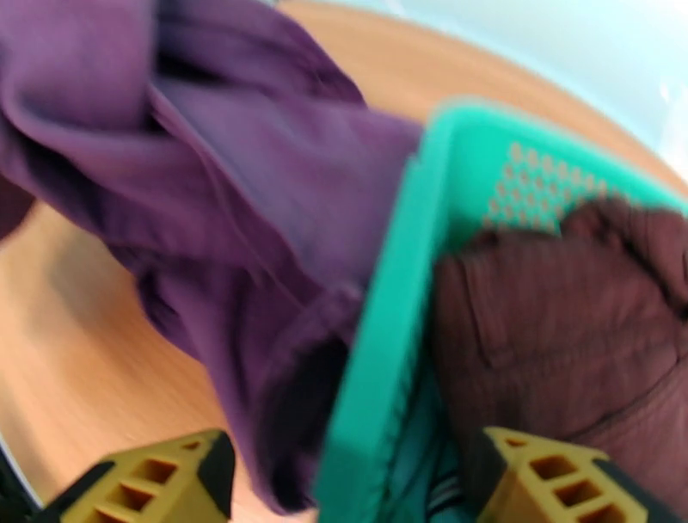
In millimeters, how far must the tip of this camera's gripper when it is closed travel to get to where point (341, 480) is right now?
15

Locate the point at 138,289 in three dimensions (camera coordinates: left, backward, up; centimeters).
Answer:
(14.7, -21.5, -1.2)

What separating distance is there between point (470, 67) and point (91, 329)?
0.470m

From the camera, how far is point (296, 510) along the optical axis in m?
0.162

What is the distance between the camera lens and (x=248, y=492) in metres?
0.175

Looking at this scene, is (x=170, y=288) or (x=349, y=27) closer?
(x=170, y=288)

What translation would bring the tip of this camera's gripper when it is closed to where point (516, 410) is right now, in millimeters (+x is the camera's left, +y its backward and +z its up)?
(-64, -38, -8)

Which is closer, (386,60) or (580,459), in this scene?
(580,459)

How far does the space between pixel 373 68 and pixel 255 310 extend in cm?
29.2

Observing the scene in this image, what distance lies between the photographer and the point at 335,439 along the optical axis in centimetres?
10.0

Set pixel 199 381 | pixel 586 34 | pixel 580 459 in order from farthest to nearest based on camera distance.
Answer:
1. pixel 586 34
2. pixel 199 381
3. pixel 580 459

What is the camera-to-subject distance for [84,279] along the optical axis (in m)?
0.228

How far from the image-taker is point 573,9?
0.970ft

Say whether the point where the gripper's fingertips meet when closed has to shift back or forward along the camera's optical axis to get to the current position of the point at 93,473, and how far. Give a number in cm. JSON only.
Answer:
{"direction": "back", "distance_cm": 3.7}

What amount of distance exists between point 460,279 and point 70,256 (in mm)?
304

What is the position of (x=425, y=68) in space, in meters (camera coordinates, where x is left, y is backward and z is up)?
(-0.082, -0.355, 0.229)

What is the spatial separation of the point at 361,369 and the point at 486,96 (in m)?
0.347

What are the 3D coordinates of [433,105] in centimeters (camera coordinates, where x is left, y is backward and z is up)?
(-8.0, -32.3, 16.3)

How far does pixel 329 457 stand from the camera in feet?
0.321

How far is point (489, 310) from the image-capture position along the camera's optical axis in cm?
14.4

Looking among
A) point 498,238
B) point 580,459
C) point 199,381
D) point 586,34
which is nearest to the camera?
point 580,459

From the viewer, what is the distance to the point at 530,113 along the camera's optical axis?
1.093 ft

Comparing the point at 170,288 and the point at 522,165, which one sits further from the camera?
the point at 170,288

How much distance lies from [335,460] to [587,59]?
0.538m

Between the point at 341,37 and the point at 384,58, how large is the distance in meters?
0.075

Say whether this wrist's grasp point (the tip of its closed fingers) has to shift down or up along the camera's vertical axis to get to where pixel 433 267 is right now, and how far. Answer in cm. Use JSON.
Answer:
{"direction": "up", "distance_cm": 5.0}

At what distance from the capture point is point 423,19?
0.439 meters
